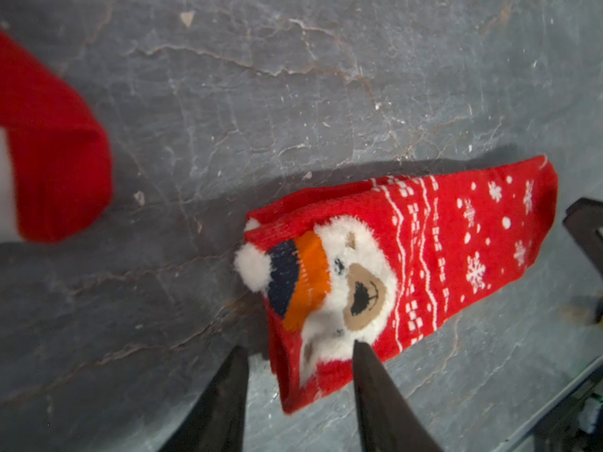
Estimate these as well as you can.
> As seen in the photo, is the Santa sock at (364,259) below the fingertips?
no
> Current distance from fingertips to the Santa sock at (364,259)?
1.8 in
